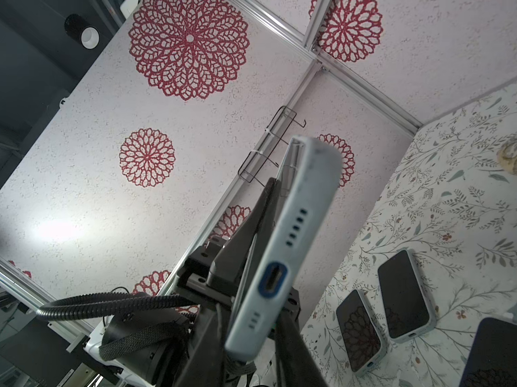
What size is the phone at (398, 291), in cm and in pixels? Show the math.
Actual size: about 13.9 cm
Endpoints: (387, 260), (416, 336)
Apparent size = sqrt((416 - 387)^2 + (336 - 260)^2) = 81 px
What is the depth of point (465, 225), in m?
0.352
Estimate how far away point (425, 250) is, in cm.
39.4
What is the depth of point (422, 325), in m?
0.311
